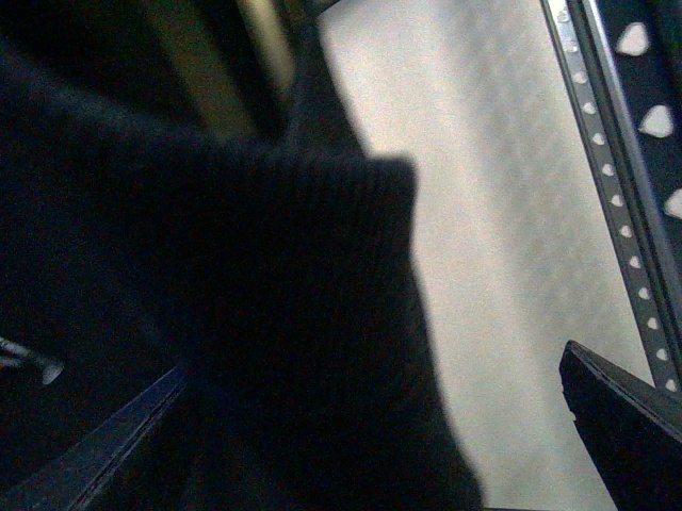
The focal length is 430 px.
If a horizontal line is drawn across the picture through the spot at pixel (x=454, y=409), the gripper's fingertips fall above it.
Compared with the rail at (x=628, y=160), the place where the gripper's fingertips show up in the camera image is lower.
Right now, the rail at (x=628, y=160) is 254 mm from the gripper tips.
